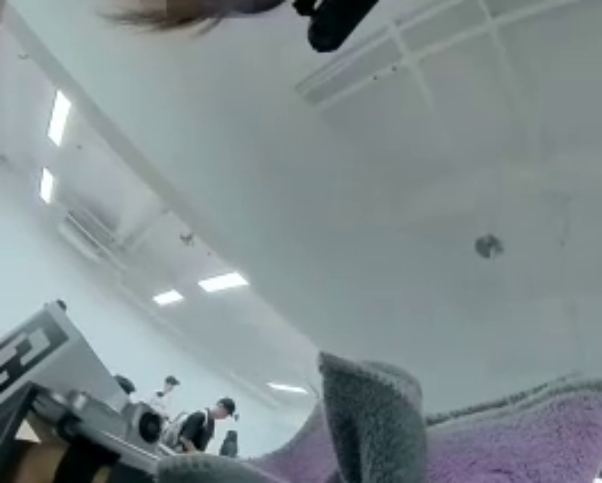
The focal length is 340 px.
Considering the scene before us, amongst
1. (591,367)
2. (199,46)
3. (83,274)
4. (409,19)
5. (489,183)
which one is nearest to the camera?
(409,19)

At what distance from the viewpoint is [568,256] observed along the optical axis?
2.505 m

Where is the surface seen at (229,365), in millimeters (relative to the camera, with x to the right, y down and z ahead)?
(-1687, 2699, 7546)

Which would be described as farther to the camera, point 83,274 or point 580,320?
point 83,274

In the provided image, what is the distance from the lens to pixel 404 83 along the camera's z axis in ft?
7.737

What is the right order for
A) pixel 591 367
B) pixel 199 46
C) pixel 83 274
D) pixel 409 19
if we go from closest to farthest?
pixel 409 19, pixel 199 46, pixel 591 367, pixel 83 274

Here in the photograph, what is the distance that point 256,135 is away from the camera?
7.883 ft

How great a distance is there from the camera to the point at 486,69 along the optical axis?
2.025 m

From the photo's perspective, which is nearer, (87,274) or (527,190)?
(527,190)

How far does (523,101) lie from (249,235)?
203.6cm

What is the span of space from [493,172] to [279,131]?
1635 millimetres

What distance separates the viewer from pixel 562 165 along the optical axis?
2.122 metres

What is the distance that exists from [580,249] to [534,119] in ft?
4.167

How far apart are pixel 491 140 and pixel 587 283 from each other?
5.602ft

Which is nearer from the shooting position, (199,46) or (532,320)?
(199,46)

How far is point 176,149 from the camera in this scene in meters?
2.077

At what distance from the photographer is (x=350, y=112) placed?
272.2 cm

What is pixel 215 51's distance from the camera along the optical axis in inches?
89.15

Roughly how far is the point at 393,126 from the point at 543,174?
1216 mm

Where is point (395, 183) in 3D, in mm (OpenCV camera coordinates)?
(806, -528, 2998)

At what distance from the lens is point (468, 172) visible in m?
2.581

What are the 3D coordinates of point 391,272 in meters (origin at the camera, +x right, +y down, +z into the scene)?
(0.811, 0.267, 3.085)

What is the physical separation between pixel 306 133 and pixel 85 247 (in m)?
5.497
